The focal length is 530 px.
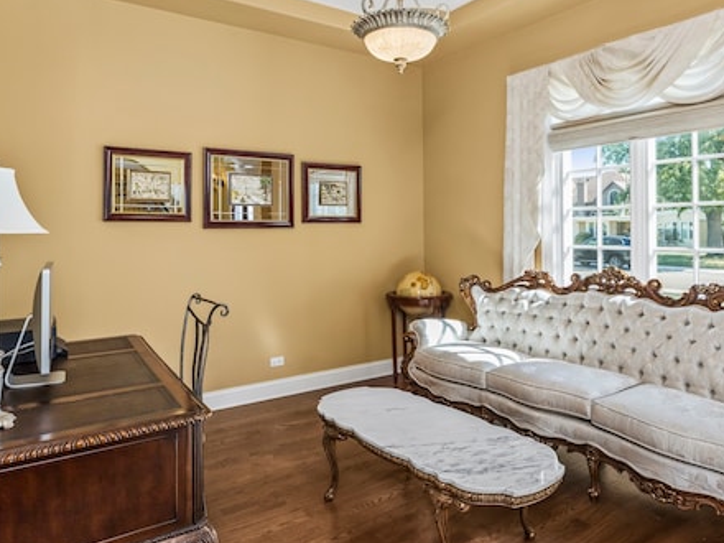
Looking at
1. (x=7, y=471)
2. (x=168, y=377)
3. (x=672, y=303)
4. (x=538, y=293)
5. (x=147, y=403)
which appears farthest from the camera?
(x=538, y=293)

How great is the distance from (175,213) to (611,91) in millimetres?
3296

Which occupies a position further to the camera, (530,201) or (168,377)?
(530,201)

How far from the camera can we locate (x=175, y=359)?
14.0 ft

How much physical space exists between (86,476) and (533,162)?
368 centimetres

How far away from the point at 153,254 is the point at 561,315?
3.02 metres

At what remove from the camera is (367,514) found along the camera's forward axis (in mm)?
2734

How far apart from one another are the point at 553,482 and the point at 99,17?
4.08 meters

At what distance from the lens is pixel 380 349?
5.28 m

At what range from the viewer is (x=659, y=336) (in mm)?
3063

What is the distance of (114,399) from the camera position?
6.33 ft

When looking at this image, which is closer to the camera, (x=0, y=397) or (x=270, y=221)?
(x=0, y=397)

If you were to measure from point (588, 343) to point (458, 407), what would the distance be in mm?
964

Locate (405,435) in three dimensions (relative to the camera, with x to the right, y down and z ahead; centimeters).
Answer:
(21, 76, 250)

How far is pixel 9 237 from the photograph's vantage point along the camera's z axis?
3.65 meters

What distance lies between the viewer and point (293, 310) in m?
4.73

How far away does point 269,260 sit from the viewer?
4.59 metres

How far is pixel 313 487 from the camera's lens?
303 centimetres

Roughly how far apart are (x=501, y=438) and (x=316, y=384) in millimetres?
2654

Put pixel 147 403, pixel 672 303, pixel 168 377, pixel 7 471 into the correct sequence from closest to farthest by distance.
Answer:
pixel 7 471
pixel 147 403
pixel 168 377
pixel 672 303

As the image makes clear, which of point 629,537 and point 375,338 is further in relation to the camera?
point 375,338

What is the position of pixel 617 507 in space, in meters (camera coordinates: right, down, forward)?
(1.33, 1.22, 2.73)

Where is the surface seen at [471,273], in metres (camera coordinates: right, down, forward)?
(1.03, 0.02, 4.92)
